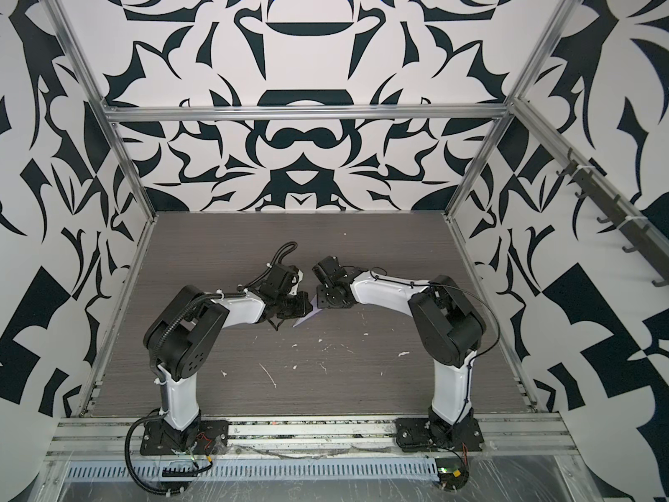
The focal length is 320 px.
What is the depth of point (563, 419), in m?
0.782
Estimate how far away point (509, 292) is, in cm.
96.6
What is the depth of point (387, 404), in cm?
81.0
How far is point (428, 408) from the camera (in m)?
0.675
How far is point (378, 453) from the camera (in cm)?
73.7
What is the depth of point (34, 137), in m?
0.709
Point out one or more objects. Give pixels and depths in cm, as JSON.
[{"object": "aluminium horizontal back bar", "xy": [113, 113], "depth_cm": 94.0}, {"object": "white slotted cable duct", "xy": [82, 472], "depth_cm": 71.0}, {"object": "small green circuit board", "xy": [453, 473], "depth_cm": 71.6}, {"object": "aluminium base rail front", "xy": [544, 438], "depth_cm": 77.4}, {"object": "black cable left base", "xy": [159, 411], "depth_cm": 58.9}]
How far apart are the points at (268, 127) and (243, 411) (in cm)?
82.6
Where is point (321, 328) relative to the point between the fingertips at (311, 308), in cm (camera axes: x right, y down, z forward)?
2.9, 5.7, -1.6
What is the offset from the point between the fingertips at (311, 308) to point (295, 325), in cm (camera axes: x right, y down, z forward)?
-4.7, 4.7, -1.8
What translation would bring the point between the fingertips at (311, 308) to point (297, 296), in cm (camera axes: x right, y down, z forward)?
-4.4, -4.8, -8.4
